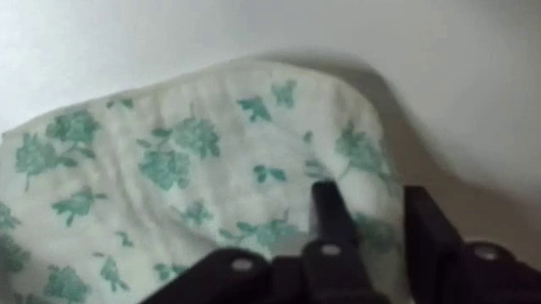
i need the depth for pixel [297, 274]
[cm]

about 12.7 cm

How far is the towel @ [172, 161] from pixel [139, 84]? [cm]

about 2.7 cm

